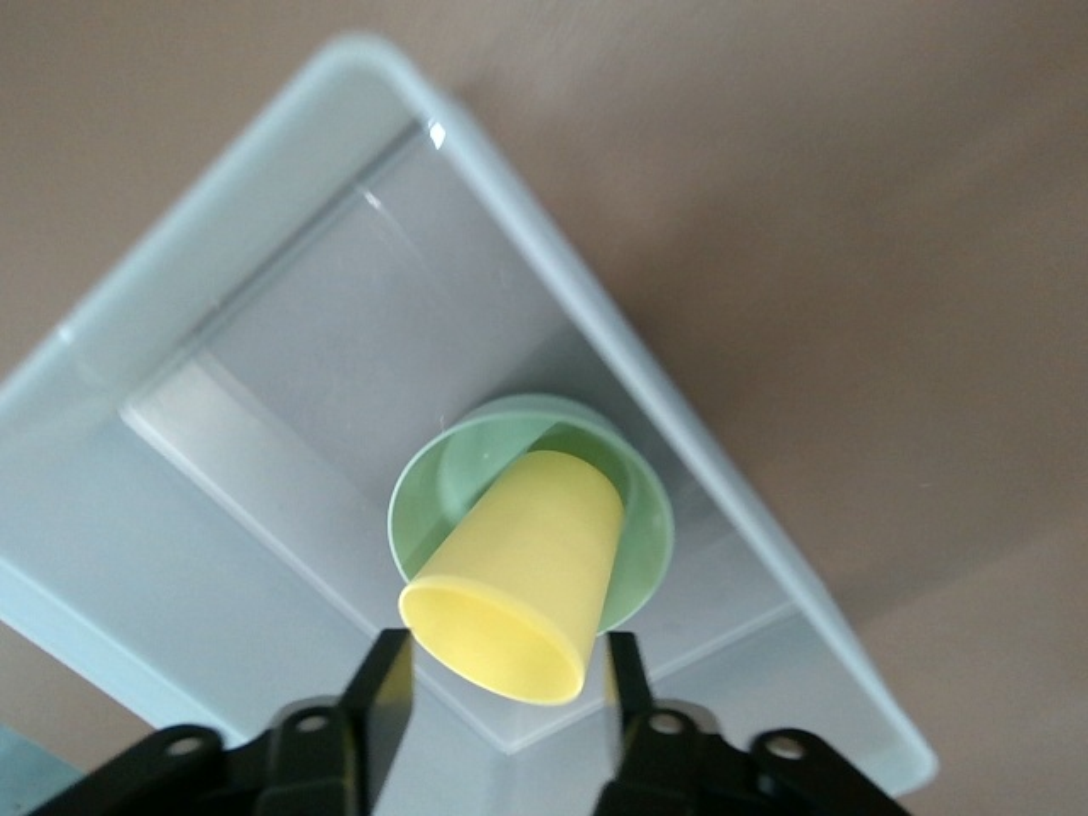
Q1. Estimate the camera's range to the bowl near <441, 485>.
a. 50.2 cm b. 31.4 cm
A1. b

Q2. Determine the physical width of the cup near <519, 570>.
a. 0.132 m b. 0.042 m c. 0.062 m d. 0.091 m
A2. c

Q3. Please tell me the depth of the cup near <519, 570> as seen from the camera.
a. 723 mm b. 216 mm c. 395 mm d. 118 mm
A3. b

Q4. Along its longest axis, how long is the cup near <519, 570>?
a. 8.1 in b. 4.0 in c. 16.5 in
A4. b

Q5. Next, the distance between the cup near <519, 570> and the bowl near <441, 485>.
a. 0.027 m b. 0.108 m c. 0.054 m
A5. b

